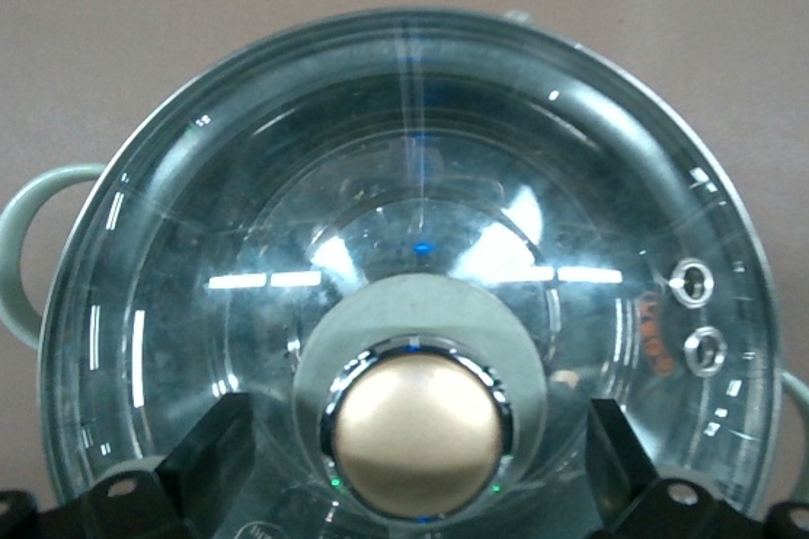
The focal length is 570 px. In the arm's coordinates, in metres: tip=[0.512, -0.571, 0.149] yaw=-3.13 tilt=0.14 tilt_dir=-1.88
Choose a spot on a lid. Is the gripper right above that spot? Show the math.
Lid: at (425, 229)
Where the gripper would land: (421, 428)
Offset right in the image ≈ 0.003 m
Offset up in the image ≈ 0.058 m
Image right, in the arm's axes = (cos(yaw), sin(yaw)) = (cos(-3.13), sin(-3.13)) = (-1.000, -0.012)
Image up, in the arm's axes = (-sin(yaw), cos(yaw)) = (0.012, -1.000)
Move = offset right × image right + offset up × image up = 0.003 × (-1.000, -0.012) + 0.058 × (0.012, -1.000) = (-0.002, -0.058) m
New position = tip + move = (0.512, -0.571) + (-0.002, -0.058) = (0.510, -0.629) m
Length of the move = √((-0.002)² + (-0.058)²) = 0.058 m
Lined up (within 0.02 m)? 0.058 ≥ 0.02, so no
